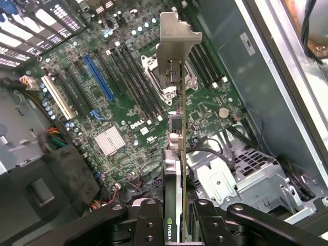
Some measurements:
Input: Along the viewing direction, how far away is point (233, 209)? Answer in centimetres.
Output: about 9.7 cm
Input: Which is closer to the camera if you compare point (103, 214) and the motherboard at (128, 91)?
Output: point (103, 214)
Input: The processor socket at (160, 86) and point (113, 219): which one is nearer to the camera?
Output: point (113, 219)
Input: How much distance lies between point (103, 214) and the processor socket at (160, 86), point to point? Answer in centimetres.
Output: about 29.9 cm
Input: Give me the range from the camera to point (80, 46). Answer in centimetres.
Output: about 36.0 cm
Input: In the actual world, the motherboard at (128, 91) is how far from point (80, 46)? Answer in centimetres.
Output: about 11.7 cm
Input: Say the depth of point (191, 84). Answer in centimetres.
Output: about 36.9 cm
